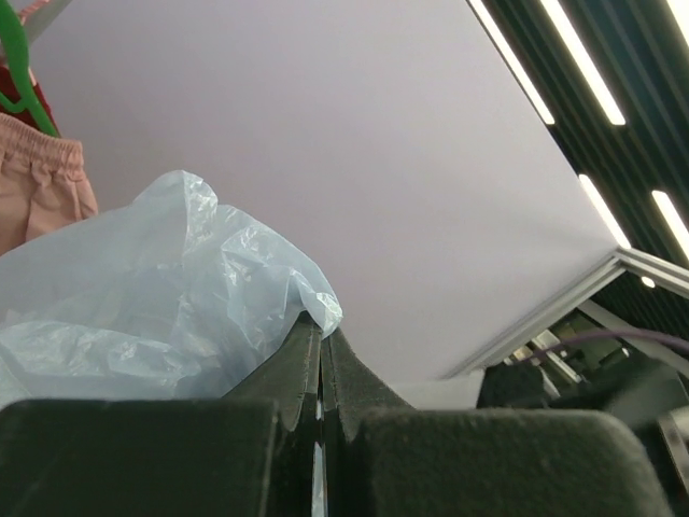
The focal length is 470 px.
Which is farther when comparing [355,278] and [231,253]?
[355,278]

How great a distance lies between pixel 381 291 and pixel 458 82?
37.7cm

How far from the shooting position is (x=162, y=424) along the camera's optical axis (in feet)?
0.105

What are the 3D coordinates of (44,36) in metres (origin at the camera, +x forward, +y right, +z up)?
(0.671, -0.450, 0.334)

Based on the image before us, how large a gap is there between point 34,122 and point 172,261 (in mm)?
391

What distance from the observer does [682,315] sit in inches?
144.71

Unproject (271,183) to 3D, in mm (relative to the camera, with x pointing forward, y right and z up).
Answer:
(776, -123, 125)

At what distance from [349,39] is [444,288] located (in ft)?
1.499

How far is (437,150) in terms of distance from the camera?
79.1 centimetres

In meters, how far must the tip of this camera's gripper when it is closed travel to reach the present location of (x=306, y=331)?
0.030

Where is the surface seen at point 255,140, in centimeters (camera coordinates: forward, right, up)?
(75.2, -14.5, 19.2)

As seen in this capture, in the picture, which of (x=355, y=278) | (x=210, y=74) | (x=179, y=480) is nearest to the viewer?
(x=179, y=480)

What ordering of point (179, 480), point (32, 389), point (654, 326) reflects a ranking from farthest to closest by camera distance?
1. point (654, 326)
2. point (32, 389)
3. point (179, 480)

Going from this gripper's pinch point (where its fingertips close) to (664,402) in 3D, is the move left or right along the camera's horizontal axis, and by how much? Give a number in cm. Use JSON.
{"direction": "right", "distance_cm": 20.5}

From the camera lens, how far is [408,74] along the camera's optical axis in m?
0.749

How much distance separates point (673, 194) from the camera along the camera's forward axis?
270.5 cm

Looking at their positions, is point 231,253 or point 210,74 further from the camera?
point 210,74

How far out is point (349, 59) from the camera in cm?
73.1

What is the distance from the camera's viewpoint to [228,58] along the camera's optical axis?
710 mm

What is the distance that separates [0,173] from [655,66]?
2586mm

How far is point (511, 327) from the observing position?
36.00 inches

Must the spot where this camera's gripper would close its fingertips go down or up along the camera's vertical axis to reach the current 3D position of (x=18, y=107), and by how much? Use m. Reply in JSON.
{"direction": "up", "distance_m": 0.161}

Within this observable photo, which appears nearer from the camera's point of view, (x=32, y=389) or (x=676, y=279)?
(x=32, y=389)

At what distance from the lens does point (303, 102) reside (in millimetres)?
743

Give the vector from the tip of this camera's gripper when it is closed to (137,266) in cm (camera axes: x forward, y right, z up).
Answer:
(0.0, -6.0, 1.7)

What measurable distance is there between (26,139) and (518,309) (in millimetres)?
822

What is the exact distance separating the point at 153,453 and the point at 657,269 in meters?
0.926
